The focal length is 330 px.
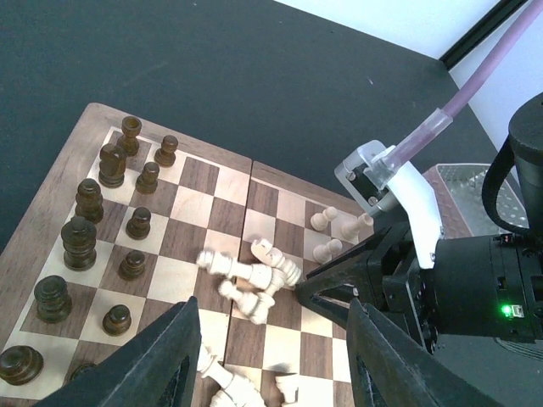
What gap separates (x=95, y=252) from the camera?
20.8cm

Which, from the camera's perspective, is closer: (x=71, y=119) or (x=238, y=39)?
(x=71, y=119)

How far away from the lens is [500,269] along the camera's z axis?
0.169 meters

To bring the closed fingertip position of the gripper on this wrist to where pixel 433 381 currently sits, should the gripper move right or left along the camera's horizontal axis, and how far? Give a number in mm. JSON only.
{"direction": "right", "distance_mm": 25}

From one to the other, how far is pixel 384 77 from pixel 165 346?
0.624 m

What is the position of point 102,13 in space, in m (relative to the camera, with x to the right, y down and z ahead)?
(-0.181, -0.203, 0.349)

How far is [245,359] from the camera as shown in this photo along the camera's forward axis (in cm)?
22.6

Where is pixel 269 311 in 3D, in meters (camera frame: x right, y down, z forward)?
(-0.003, 0.080, 0.251)

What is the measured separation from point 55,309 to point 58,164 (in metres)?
0.106

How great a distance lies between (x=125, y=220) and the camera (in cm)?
23.3

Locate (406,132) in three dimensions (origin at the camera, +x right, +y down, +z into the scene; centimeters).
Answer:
(21.4, -11.7, 53.1)

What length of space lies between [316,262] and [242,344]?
9.8 cm

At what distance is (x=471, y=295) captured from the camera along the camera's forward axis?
17.4 cm

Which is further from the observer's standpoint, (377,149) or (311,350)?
(311,350)

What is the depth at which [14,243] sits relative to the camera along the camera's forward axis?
197 millimetres

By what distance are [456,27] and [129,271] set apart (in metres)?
0.848

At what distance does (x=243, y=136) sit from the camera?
1.175 ft

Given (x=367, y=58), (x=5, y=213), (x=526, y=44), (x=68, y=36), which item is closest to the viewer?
(x=5, y=213)

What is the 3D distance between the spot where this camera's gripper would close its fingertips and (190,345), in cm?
2.4

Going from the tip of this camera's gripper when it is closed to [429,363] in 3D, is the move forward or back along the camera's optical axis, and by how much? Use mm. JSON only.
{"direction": "back", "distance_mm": 37}

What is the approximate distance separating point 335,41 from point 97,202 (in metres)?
0.505

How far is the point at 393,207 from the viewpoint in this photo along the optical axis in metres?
0.191

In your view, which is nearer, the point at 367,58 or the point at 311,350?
the point at 311,350

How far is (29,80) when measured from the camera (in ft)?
0.904

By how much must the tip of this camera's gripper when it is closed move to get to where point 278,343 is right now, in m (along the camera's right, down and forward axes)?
(0.004, 0.068, 0.146)

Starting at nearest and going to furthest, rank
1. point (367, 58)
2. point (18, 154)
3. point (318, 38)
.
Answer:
point (18, 154) < point (318, 38) < point (367, 58)

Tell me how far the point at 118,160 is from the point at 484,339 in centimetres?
43.2
